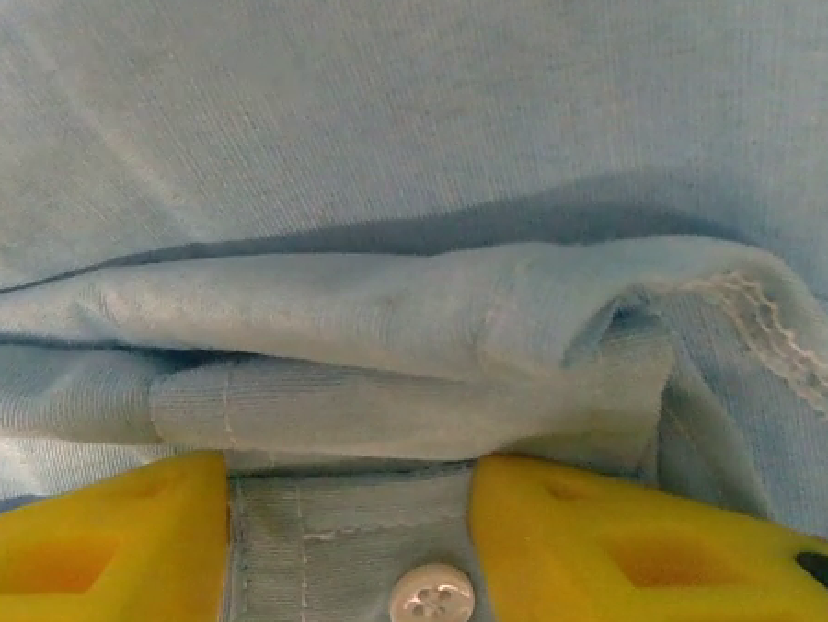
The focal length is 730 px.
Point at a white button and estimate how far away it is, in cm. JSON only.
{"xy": [433, 600], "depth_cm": 9.7}
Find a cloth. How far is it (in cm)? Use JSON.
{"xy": [195, 19], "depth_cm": 8.2}
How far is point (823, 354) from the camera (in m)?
0.083
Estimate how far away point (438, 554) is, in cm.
9.8
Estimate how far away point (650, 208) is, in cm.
8.4
